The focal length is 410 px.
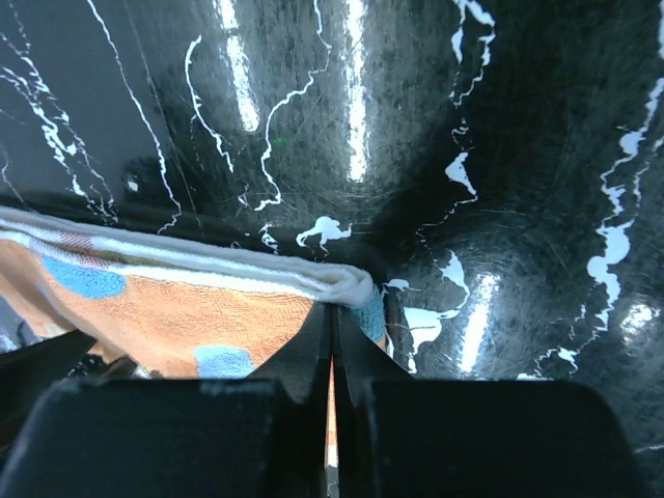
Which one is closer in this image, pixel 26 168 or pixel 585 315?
pixel 585 315

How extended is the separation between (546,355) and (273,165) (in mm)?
105

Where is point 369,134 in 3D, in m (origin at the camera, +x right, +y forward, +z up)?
(0.009, 0.103, 0.030)

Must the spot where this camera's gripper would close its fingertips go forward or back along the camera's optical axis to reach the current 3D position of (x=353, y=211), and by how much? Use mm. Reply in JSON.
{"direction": "back", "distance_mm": 27}

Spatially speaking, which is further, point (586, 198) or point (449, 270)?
point (449, 270)

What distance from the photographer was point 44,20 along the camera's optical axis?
120 mm

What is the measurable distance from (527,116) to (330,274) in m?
0.08

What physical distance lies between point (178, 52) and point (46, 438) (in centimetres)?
10.6

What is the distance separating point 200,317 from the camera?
178mm

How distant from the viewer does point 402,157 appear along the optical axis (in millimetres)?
104

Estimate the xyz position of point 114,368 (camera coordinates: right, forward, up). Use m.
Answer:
(-0.139, 0.252, -0.072)

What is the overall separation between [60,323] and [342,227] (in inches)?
9.39

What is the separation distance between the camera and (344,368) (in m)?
0.08

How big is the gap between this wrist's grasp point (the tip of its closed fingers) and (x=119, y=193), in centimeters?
9.8

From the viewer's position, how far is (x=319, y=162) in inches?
4.55

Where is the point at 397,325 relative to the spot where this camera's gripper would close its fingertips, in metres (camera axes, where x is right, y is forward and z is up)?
(0.025, 0.001, -0.007)

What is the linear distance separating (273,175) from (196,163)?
0.03m

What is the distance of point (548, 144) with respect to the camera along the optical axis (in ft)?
0.29

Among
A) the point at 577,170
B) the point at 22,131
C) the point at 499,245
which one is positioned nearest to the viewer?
the point at 577,170

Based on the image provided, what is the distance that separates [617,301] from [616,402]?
47 millimetres

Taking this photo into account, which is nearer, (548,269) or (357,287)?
(548,269)

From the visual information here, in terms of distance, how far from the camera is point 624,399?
5.10 inches

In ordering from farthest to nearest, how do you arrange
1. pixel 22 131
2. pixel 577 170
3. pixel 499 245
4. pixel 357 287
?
1. pixel 22 131
2. pixel 357 287
3. pixel 499 245
4. pixel 577 170

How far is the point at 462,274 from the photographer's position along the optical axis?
0.400 feet

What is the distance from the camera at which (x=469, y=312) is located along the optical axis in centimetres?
13.1

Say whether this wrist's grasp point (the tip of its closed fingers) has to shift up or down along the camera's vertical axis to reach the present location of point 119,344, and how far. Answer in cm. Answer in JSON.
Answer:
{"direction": "down", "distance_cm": 3.5}

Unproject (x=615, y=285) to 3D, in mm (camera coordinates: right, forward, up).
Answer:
(72, 104, -8)
